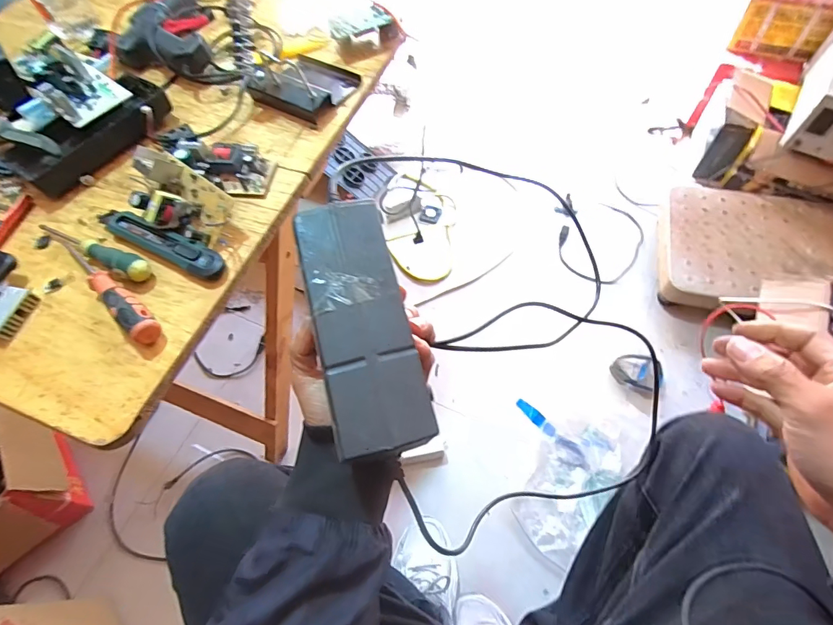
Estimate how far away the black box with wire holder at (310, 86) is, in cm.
56.3
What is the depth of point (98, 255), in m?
0.438
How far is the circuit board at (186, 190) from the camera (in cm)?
45.3
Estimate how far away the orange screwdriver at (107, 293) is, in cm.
42.1
